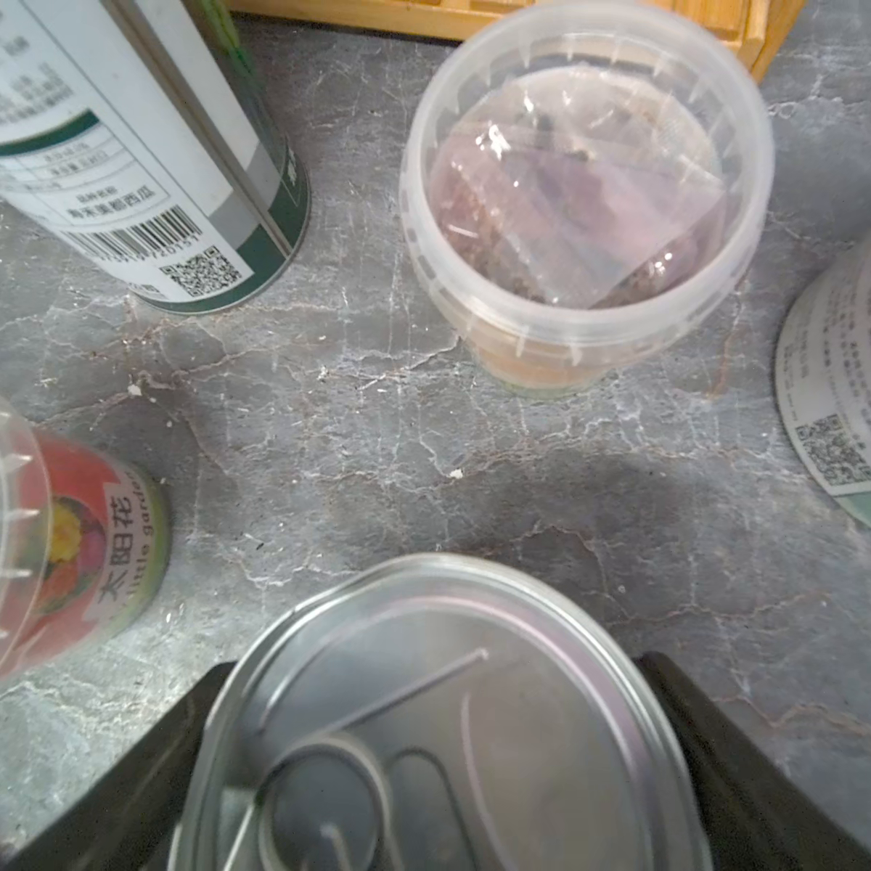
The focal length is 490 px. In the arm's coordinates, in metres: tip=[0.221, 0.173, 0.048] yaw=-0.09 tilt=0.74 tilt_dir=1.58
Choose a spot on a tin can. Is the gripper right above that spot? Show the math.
Tin can: pixel (436, 724)
Spot straight below the gripper: (441, 700)
Offset right in the image ≈ 0.001 m
Offset up in the image ≈ 0.001 m
Image right, in the arm's axes = (cos(yaw), sin(yaw)) = (cos(-0.09), sin(-0.09)) = (0.996, -0.090)
Image up, in the arm's axes = (-sin(yaw), cos(yaw)) = (0.090, 0.996)
Move = offset right × image right + offset up × image up = 0.001 × (0.996, -0.090) + 0.001 × (0.090, 0.996) = (0.001, 0.001) m
New position = tip + move = (0.221, 0.173) + (0.001, 0.001) = (0.222, 0.174) m
Length of the move = √(0.001² + 0.001²) = 0.001 m
Lined up (within 0.02 m)? 0.001 < 0.02, so yes
